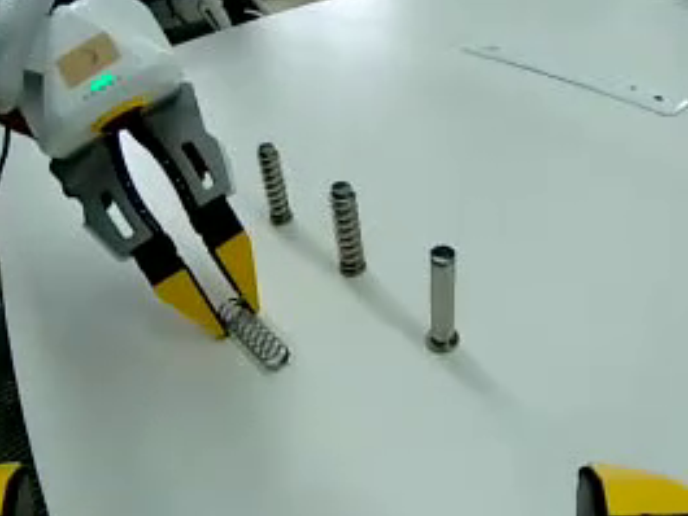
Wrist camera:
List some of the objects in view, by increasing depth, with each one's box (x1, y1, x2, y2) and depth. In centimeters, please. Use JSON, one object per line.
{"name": "metal pin", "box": [426, 244, 460, 353], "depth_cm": 26.2}
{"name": "metal pin", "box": [330, 182, 366, 277], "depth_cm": 30.1}
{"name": "metal pin", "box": [257, 143, 293, 226], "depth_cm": 35.6}

